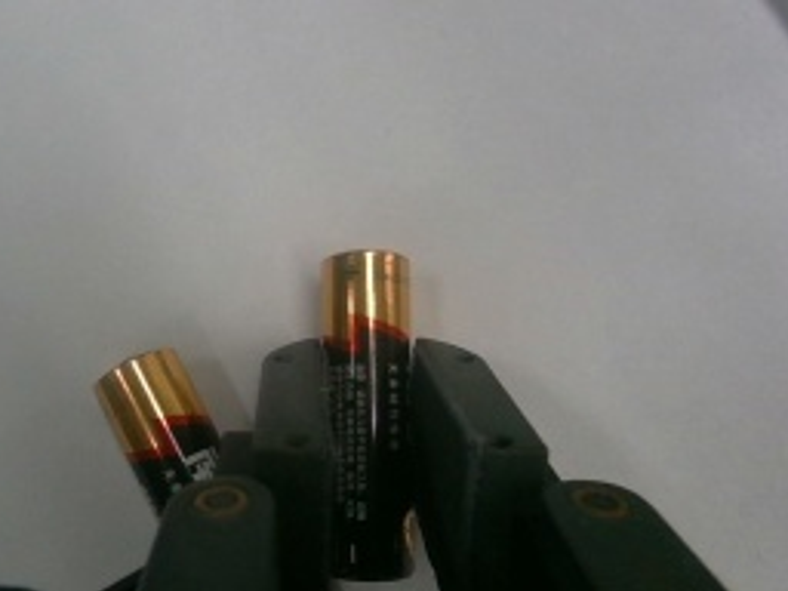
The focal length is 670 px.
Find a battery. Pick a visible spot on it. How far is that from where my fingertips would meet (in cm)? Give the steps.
Where the fingertips would meet: pixel (359, 407), depth ≈ 11.2 cm
Battery: pixel (146, 392), depth ≈ 10.1 cm
Ahead = object depth - fingertip depth = 10.1 - 11.2 = -1.1 cm
Right of the fingertips ≈ -3.3 cm
Down from the fingertips ≈ -0.3 cm
Distance = √(ahead² + right² + down²) = √((-1.1)² + (-3.3)² + (-0.3)²) = 3.5 cm
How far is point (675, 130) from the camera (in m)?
0.118
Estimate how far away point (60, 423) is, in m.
0.114
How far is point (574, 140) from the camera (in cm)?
11.8
